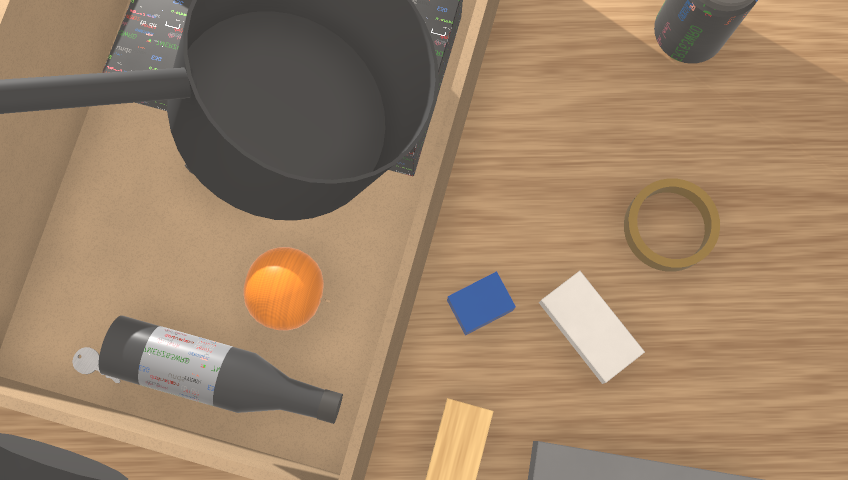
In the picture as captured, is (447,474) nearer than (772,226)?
Yes

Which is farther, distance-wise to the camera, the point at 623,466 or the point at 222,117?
the point at 623,466

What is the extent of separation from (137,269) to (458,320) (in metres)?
0.335

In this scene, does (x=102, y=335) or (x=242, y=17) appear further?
(x=102, y=335)

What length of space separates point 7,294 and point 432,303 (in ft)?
1.393

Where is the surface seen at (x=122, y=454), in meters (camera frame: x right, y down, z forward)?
(-0.300, 0.213, 0.949)

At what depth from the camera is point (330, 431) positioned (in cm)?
95.1

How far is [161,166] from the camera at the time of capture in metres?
1.006

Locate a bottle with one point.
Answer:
(207, 372)

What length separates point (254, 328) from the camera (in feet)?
3.187

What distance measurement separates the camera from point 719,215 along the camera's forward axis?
1.000 meters

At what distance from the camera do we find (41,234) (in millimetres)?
988

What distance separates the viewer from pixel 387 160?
0.804 m

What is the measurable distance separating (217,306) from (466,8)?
0.417 m

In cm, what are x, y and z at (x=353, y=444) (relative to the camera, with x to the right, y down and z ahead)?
(-5.4, 15.8, 73.6)

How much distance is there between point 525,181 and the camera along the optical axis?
1.007 metres

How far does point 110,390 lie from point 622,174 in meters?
0.571

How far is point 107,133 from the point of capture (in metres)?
1.013
